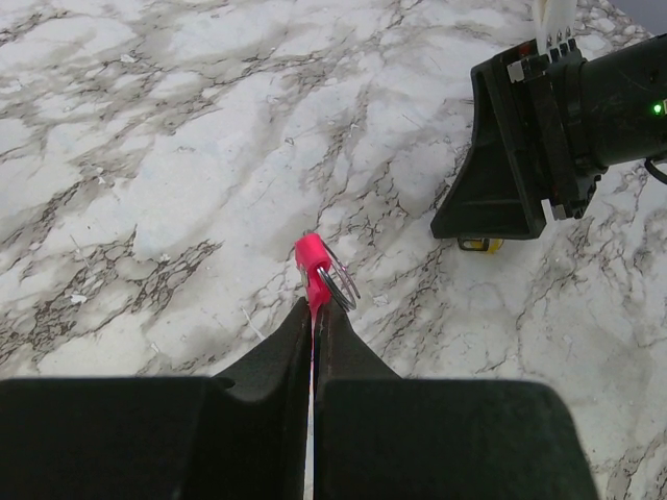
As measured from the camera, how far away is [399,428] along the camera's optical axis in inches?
1.21

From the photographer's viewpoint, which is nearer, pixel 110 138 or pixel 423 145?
pixel 110 138

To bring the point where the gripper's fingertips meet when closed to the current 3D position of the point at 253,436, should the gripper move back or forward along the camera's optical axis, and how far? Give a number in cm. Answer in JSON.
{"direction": "back", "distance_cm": 10.1}

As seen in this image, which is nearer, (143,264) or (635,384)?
(143,264)

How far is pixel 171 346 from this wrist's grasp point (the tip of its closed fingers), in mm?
140

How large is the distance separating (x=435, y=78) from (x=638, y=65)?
0.712 ft

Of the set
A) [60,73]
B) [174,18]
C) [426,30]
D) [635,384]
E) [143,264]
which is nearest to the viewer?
[143,264]

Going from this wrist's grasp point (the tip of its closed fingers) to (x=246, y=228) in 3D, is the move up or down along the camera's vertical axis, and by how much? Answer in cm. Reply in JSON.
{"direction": "up", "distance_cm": 3.7}

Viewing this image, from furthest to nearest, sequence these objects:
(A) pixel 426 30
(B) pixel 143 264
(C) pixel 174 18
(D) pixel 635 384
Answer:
(A) pixel 426 30 → (C) pixel 174 18 → (D) pixel 635 384 → (B) pixel 143 264

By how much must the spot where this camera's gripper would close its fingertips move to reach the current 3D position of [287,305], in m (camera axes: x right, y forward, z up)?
(-0.026, 0.120, -0.015)

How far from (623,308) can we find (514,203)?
0.504ft

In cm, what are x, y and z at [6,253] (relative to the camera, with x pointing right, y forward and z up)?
(-20.6, 25.2, 0.1)

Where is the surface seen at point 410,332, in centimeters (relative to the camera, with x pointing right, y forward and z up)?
(4.9, 27.7, -5.2)

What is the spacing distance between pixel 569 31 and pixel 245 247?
0.23 metres

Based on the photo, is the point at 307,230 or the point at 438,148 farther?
the point at 438,148

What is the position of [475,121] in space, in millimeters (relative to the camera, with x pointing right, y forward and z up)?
(77, 227, 75)

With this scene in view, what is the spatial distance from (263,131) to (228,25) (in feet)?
0.41

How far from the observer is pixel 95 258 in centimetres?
26.0

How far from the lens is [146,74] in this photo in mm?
328

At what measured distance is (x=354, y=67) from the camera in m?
0.37

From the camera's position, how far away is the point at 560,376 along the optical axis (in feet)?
0.93

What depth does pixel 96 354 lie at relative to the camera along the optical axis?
0.24 meters

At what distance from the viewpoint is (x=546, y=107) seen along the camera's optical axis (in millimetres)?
202

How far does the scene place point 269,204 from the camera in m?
0.30

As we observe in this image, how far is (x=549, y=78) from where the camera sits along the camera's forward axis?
0.644ft

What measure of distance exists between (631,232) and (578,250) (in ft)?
0.20

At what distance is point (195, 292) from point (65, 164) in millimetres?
135
